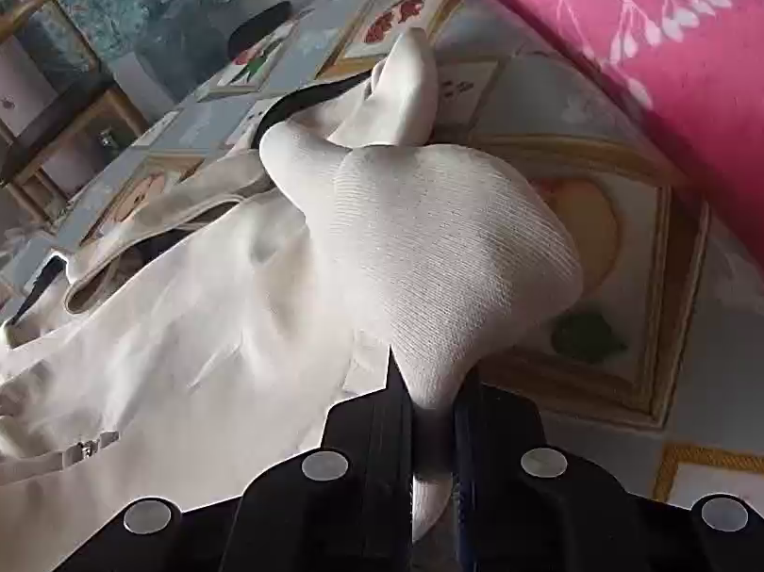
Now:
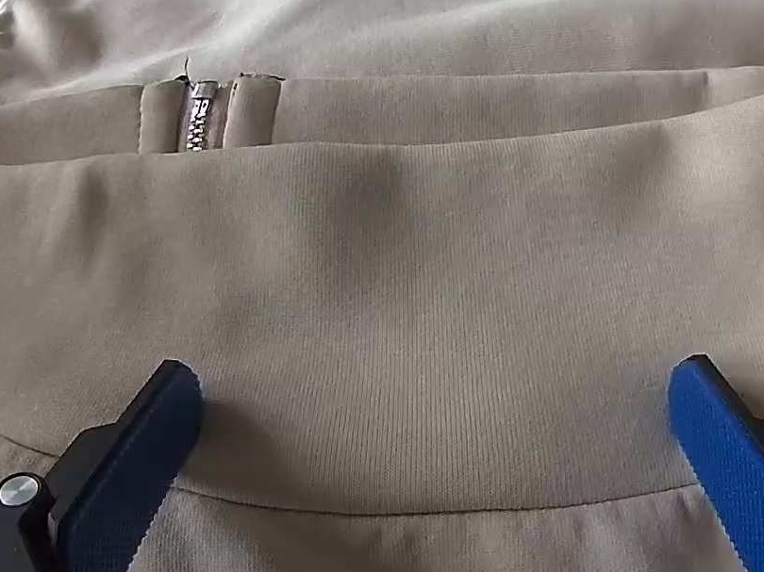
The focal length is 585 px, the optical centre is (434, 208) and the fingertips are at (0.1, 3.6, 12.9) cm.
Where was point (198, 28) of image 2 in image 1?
[96, 427]
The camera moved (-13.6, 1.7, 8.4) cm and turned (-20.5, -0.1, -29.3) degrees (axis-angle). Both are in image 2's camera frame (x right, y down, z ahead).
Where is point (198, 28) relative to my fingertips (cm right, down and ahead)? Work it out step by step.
In image 1: (96, 427)
Lens distortion: too large to triangulate
Depth ≈ 18.5 cm
Right of the camera ≈ -8.2 cm
Down from the camera ≈ -6.3 cm
Offset = (right, down, depth) - fingertips = (-8.2, -6.3, 18.5) - (0.1, 3.6, 12.9) = (-8.3, -9.9, 5.6) cm
Is that point where the fingertips would close? no
